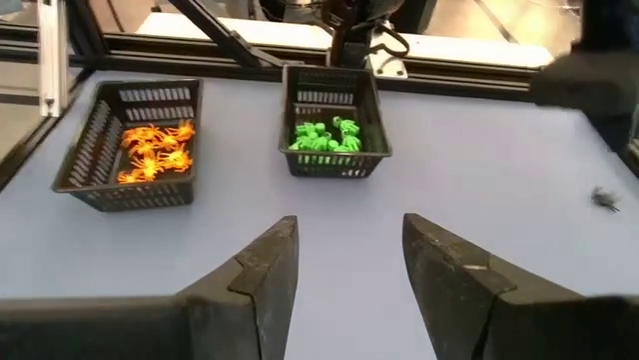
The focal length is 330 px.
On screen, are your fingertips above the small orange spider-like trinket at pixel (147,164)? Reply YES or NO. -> NO
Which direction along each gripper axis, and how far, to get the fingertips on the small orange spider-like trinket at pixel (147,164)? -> Left by 0.191 metres; down by 0.051 metres; forward by 0.228 metres
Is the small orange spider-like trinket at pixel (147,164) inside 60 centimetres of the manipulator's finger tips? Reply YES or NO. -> YES
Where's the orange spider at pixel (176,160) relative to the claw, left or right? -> Left
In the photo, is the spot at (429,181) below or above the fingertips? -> Above
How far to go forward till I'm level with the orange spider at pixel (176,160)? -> 0.233 metres
